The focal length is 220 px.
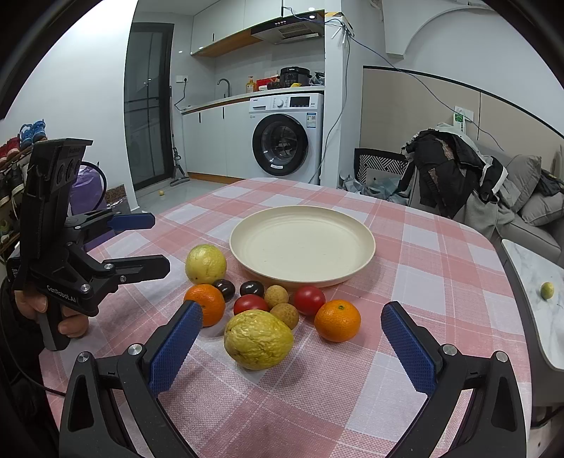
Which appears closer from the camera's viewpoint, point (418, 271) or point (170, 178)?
point (418, 271)

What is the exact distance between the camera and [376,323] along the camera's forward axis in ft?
0.632

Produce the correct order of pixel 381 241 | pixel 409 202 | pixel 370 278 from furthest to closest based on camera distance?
pixel 409 202, pixel 381 241, pixel 370 278

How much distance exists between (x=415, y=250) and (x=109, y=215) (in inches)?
16.45

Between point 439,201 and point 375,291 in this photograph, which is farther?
point 439,201

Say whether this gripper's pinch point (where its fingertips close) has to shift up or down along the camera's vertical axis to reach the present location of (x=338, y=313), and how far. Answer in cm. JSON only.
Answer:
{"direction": "down", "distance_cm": 2.0}

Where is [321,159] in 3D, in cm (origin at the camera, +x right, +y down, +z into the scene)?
(20.2, -58.3, 140.3)

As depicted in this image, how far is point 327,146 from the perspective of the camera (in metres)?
1.330

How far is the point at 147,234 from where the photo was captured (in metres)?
0.336

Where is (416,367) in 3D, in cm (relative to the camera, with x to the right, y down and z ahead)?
(5.0, 5.0, 6.6)

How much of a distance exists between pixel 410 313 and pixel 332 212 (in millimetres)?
209

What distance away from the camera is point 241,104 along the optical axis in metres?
1.525

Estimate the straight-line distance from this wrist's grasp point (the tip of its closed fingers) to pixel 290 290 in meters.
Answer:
0.093

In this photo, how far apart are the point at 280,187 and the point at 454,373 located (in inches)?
21.39

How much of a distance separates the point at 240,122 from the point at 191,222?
1621 millimetres

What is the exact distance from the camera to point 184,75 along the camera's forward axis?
1.700m

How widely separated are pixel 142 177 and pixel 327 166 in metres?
2.017

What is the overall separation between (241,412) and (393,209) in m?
0.466

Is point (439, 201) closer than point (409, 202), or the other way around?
point (439, 201)

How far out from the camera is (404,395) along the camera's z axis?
125mm

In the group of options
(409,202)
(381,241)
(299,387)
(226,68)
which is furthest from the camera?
(226,68)

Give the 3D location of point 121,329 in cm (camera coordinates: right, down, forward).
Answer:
(-18.4, 9.3, 16.5)

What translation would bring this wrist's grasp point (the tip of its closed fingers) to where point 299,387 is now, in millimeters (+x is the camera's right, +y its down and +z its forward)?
(4, 74, 12)

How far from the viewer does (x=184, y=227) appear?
1.191 feet

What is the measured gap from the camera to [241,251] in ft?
0.943

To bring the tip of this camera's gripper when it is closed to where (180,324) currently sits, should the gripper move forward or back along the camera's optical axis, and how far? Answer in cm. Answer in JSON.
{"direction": "back", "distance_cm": 4.6}

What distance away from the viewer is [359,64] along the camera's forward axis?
1.206 metres
